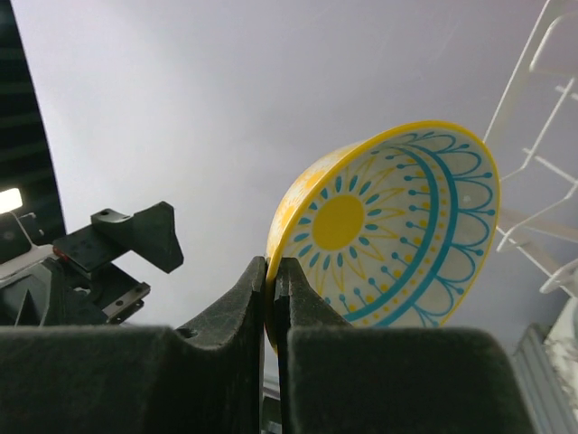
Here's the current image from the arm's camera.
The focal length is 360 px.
Is the yellow-centred bowl seen at (x=388, y=226) more remote from the camera than the spot at pixel (x=317, y=348)? Yes or no?
yes
Depth of the spot at pixel (x=5, y=173) minus depth of the spot at pixel (x=117, y=274)? In cm, please. Roughly is fine.
181
What depth does the camera see the spot at pixel (x=519, y=47) at? In cm, please. Roughly is fine.
40
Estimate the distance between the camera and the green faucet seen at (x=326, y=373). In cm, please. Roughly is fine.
not visible
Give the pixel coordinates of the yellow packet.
not in view
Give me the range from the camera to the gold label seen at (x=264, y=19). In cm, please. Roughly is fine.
can't see any gold label
